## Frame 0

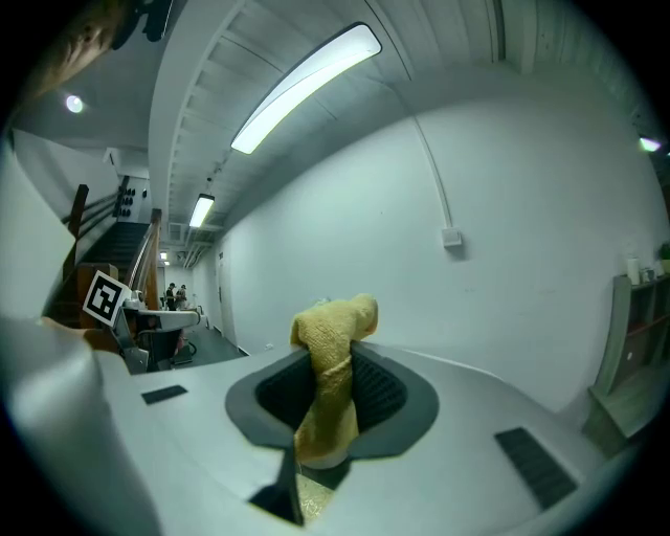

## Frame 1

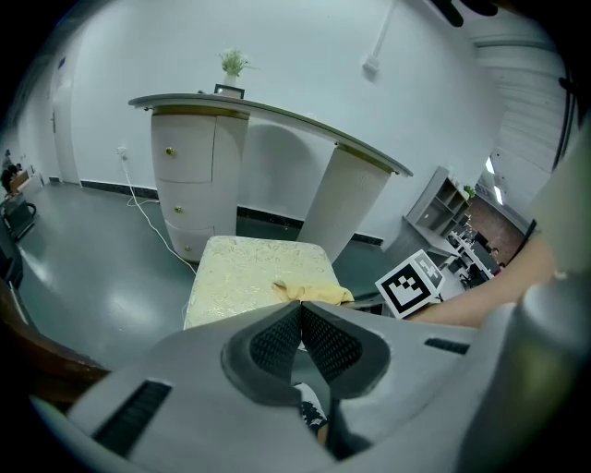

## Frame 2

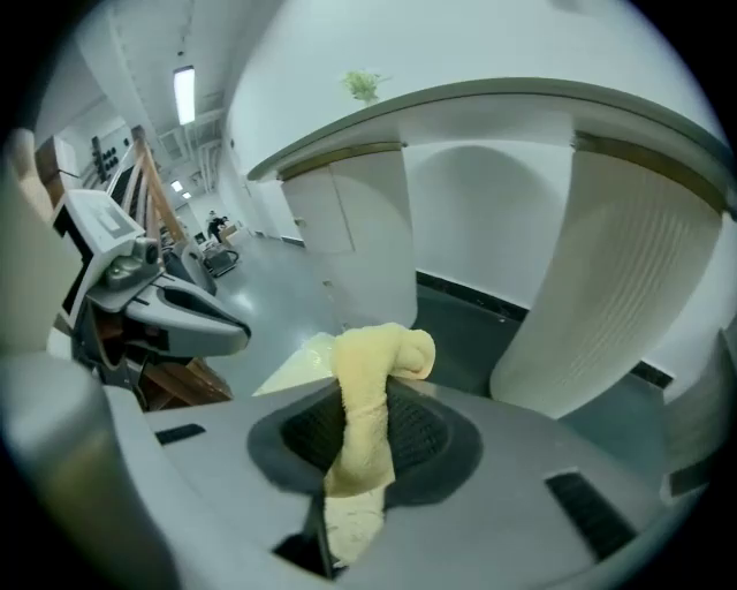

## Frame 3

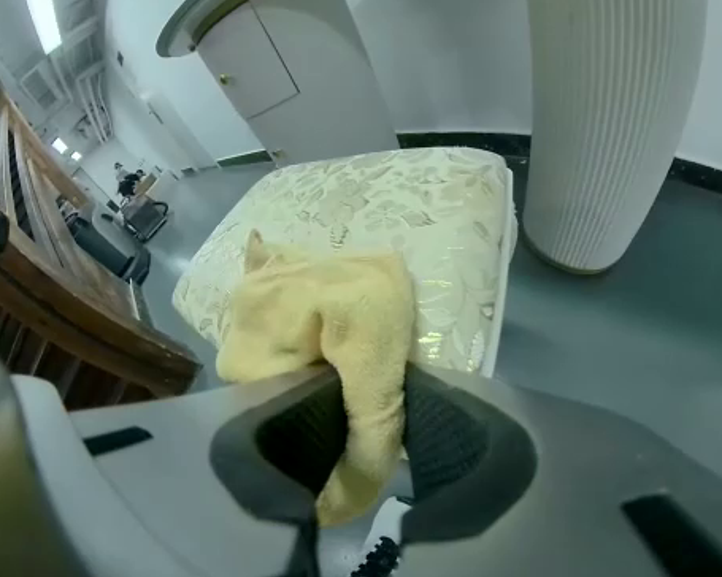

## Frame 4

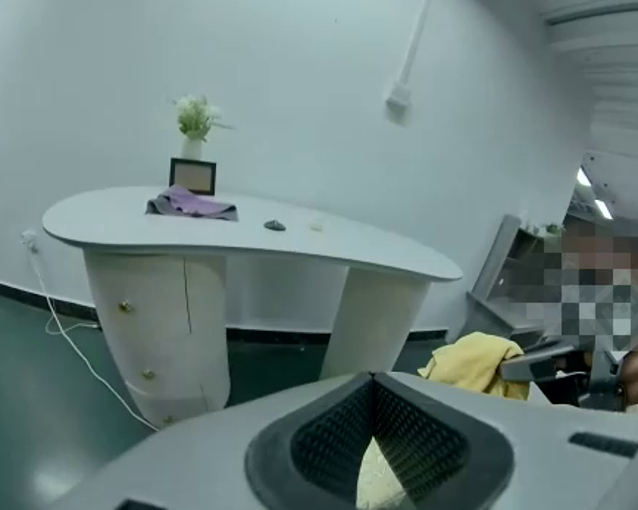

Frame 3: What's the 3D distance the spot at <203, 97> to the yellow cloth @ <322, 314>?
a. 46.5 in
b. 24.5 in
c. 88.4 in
c. 88.4 in
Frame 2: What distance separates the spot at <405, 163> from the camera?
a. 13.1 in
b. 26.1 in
b. 26.1 in
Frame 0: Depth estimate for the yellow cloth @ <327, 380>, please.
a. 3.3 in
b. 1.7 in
a. 3.3 in
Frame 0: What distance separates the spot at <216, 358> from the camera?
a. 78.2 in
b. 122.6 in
a. 78.2 in
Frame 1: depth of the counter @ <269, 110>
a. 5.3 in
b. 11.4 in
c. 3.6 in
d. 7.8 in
b. 11.4 in
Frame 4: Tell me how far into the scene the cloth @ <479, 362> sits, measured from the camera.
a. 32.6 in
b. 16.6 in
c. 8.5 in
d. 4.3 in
c. 8.5 in
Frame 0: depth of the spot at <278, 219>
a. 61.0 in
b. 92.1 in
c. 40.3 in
a. 61.0 in
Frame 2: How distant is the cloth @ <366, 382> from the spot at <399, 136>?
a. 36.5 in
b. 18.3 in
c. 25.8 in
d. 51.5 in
b. 18.3 in
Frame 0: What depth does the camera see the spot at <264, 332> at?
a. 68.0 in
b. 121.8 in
a. 68.0 in
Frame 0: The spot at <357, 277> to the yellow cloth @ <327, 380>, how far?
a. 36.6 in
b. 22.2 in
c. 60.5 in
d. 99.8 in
a. 36.6 in
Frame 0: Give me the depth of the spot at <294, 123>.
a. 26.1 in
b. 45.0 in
b. 45.0 in
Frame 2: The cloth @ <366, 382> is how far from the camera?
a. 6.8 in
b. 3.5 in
b. 3.5 in
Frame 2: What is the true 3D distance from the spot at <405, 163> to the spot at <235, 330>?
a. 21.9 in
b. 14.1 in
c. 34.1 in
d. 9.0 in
c. 34.1 in
